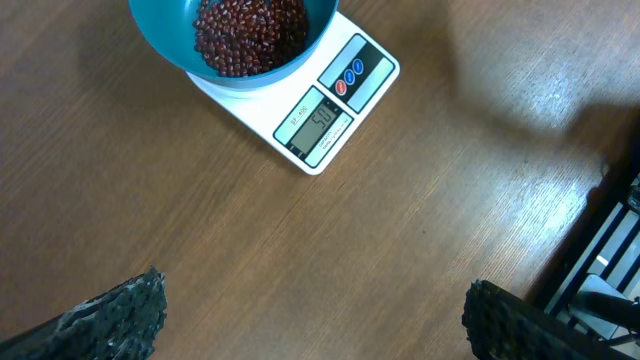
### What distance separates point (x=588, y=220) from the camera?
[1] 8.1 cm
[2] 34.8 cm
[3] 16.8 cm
2

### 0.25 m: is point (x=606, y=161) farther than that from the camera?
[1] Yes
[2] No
1

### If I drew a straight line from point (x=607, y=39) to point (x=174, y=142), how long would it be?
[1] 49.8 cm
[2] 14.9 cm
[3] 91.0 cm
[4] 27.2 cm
1

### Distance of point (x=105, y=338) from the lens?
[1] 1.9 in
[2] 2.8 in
2

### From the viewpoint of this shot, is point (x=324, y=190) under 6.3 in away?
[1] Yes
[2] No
2

